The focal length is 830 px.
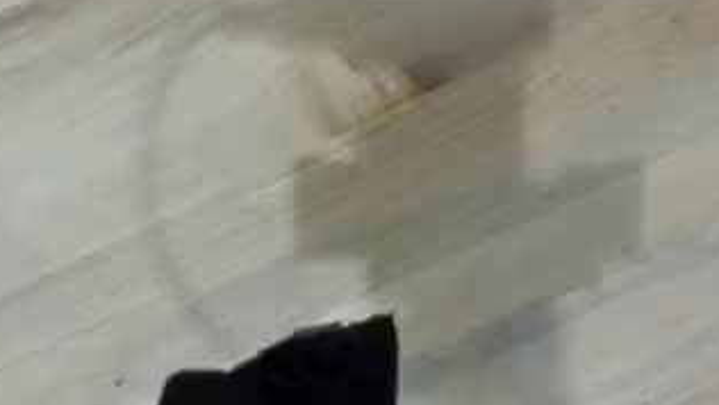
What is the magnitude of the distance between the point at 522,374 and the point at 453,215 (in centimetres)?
10.6

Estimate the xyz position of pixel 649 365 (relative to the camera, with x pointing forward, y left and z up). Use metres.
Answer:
(0.488, -0.176, -0.098)

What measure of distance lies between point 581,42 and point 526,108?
47 mm

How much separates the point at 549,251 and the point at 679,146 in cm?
9.5

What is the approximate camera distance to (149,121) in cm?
47.6

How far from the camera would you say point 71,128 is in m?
0.477

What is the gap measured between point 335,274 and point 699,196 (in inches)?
8.54

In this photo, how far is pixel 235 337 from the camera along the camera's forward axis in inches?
19.28

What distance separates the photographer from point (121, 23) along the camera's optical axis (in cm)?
47.0

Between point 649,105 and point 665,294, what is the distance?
0.111 m

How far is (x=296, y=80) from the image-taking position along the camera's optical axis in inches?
18.59

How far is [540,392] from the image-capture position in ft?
1.612

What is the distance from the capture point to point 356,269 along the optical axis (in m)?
0.484

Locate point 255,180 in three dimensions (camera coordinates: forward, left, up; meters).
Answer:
(0.479, 0.059, 0.012)

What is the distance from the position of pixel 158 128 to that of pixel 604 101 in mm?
252

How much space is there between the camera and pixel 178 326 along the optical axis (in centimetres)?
48.9

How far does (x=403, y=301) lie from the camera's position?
0.486 metres

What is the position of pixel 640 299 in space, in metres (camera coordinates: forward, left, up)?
(0.484, -0.168, -0.058)
